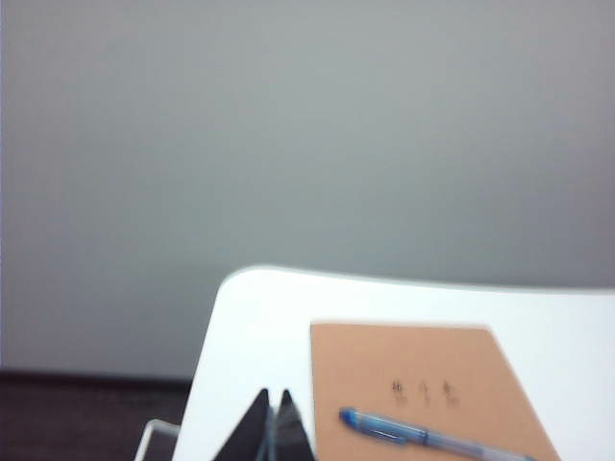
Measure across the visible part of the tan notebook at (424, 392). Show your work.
Real span ≈ 17.9 cm
Endpoints: (314, 392), (523, 392)
Span in pixels = 523 - 314 = 209 px
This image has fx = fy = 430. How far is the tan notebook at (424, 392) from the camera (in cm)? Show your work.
Distance = focal length · real span / span in pixels = 430 · 17.9 / 209 = 36.8 cm
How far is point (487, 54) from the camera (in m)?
0.692
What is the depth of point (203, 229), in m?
0.870
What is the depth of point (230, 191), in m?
0.825
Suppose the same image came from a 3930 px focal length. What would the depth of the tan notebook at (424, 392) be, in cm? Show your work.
Distance = focal length · real span / span in pixels = 3930 · 17.9 / 209 = 336.6 cm
